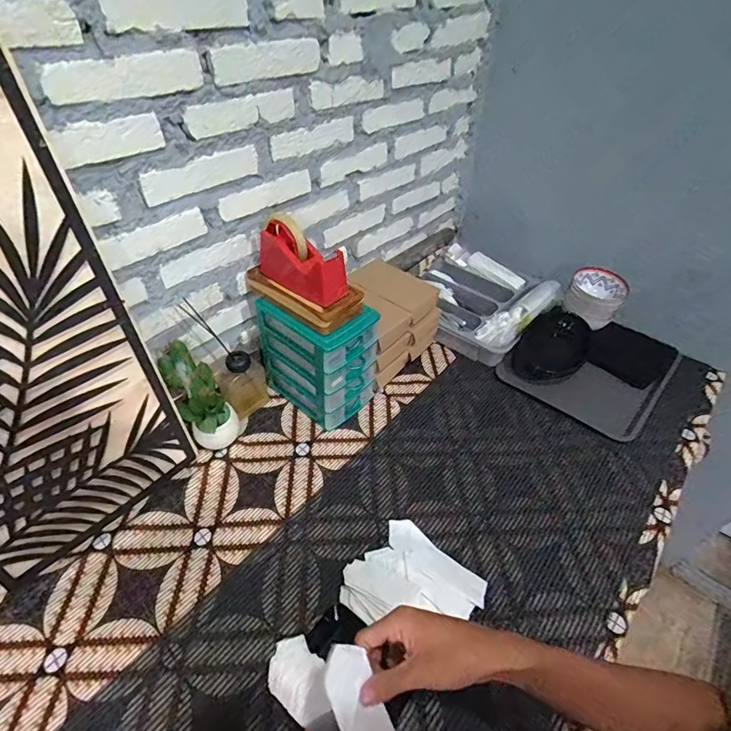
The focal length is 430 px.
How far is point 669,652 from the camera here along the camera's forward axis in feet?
4.112

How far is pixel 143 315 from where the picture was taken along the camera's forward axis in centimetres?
65.9

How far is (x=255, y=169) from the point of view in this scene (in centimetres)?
69.2

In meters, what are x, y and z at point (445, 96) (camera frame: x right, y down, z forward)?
(0.177, -0.592, 0.953)

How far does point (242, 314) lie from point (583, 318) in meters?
0.764

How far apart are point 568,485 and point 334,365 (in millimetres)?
445

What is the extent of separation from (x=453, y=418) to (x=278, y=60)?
660 mm

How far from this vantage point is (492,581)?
622mm

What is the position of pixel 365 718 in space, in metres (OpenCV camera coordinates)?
(0.000, 0.303, 0.373)

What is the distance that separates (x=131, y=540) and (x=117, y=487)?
83 millimetres

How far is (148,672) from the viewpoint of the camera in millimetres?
538

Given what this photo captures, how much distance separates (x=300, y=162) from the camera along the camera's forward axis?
749 mm

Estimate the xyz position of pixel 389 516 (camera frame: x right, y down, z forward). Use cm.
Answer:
(3.8, 24.1, 69.4)

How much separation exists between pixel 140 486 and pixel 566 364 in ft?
3.139

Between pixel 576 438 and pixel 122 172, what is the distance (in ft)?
2.707

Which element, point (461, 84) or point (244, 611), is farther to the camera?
point (461, 84)

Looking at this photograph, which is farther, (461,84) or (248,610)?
(461,84)

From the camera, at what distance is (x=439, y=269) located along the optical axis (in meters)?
1.153

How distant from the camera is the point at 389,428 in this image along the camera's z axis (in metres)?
0.822

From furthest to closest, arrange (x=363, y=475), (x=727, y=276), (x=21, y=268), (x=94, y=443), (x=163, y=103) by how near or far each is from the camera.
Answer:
(x=727, y=276) > (x=363, y=475) > (x=94, y=443) > (x=163, y=103) > (x=21, y=268)

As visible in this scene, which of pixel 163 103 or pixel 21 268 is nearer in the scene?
pixel 21 268

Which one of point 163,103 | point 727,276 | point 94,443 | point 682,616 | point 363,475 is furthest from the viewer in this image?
point 682,616

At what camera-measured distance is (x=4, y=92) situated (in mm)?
418
